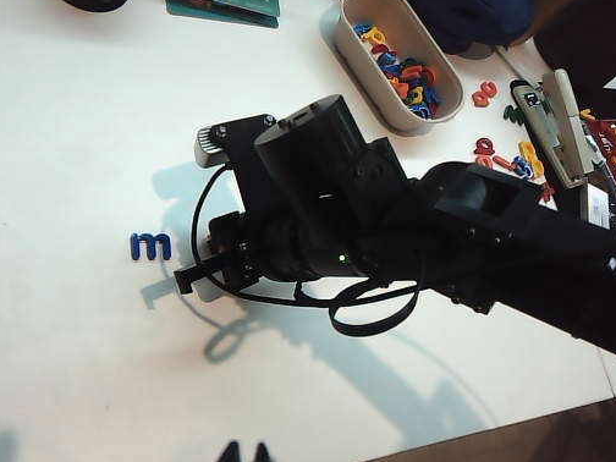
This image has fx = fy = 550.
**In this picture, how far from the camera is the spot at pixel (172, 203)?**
51.2 centimetres

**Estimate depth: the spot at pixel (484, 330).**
61.2 centimetres

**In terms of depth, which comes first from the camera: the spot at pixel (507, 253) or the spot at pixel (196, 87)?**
the spot at pixel (507, 253)

